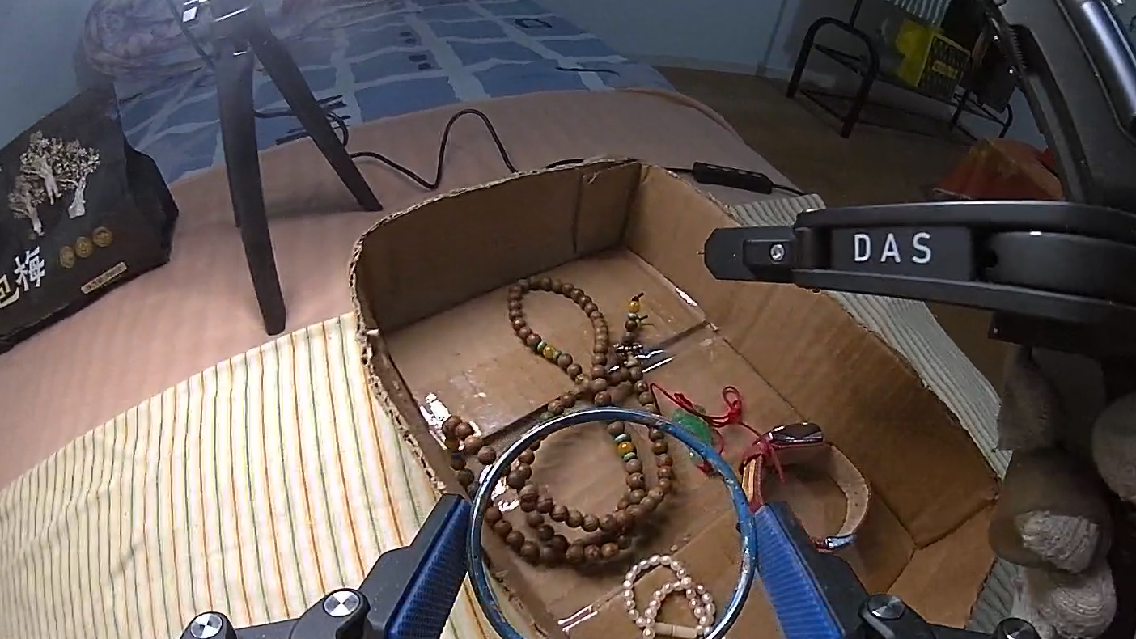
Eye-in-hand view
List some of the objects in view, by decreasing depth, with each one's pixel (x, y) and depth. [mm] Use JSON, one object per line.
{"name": "brown wooden bead necklace", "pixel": [614, 368], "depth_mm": 228}
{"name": "green jade pendant", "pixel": [695, 425], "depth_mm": 219}

